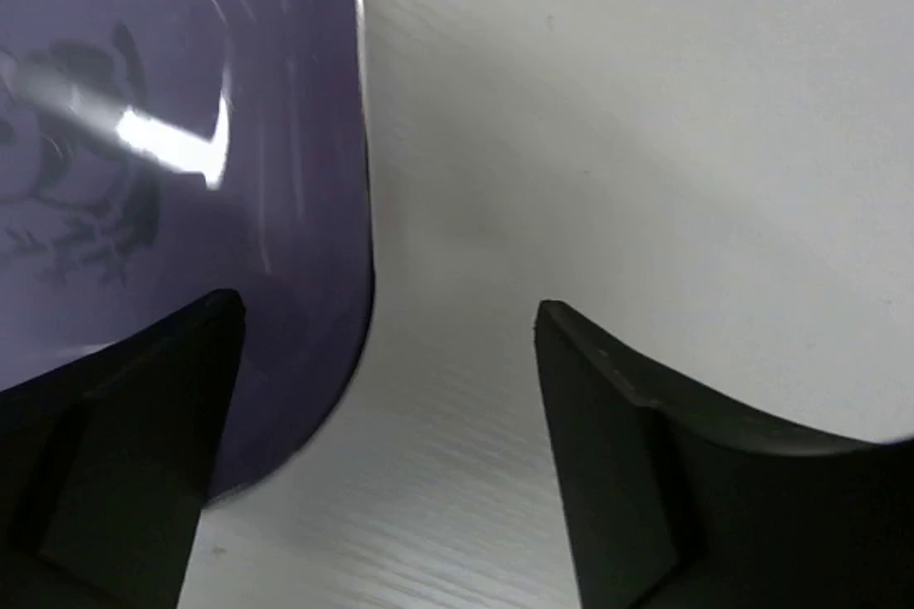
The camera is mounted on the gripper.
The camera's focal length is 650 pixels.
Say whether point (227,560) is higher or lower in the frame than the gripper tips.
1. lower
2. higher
1.
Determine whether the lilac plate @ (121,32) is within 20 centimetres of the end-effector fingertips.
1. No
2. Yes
2.
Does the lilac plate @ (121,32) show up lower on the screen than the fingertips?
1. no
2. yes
1.
